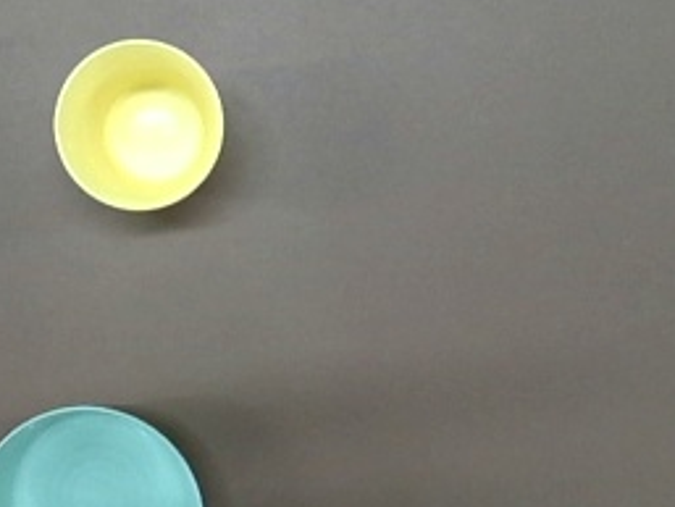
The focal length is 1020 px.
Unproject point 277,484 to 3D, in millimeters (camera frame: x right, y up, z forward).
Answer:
(-34, -126, 554)

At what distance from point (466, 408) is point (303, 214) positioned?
0.137 metres

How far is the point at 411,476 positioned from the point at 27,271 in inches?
9.26

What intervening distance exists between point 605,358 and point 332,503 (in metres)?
0.165

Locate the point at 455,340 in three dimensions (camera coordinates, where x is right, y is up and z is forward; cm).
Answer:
(6.1, -4.7, 55.7)

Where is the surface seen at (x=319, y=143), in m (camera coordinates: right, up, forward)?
(-0.011, 0.058, 0.542)

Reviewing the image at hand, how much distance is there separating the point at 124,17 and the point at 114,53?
0.261 feet

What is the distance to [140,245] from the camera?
537mm

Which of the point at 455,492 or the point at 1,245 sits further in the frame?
the point at 455,492

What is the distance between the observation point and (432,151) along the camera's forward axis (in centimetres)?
54.9

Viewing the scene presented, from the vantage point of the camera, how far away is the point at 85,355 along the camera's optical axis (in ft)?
1.765

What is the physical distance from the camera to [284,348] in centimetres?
54.9

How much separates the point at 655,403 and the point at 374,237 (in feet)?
0.574

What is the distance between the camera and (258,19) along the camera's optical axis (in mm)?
534

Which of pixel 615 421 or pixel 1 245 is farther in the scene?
pixel 615 421

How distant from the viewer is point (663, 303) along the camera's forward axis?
0.567 m

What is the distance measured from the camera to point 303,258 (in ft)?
1.792

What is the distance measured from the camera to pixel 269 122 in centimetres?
53.9

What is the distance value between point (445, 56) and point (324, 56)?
2.46 inches

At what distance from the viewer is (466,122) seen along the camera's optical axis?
21.63 inches

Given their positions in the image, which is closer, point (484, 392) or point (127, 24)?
point (127, 24)
